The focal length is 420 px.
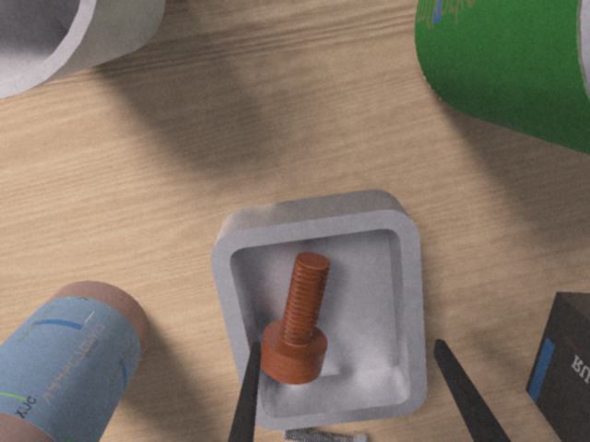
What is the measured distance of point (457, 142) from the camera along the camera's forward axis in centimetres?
18.3

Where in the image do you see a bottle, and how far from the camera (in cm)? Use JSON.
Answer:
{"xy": [70, 364], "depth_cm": 15.8}

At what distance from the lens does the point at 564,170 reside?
0.19 meters

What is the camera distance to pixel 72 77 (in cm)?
17.3

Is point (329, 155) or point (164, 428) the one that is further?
point (164, 428)

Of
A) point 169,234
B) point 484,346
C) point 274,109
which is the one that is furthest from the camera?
point 484,346

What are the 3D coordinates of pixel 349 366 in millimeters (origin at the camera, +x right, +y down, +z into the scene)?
(29, 77, 222)

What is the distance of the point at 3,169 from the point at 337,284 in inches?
6.29

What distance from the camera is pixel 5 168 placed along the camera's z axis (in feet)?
0.61

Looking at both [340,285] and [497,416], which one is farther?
[497,416]

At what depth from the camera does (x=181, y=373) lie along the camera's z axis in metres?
0.23

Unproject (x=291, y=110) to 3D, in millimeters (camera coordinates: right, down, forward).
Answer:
(-1, -46, 178)

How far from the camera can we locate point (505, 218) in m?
0.20

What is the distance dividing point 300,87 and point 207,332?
0.425 feet

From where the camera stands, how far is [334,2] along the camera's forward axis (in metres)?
0.16

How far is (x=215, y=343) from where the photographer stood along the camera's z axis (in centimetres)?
22.1

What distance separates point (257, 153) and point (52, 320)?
110mm

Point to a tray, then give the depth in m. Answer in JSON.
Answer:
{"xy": [352, 308], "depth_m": 0.210}

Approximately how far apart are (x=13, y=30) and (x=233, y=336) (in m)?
0.14

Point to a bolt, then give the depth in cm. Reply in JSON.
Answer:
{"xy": [295, 336], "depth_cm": 18.9}
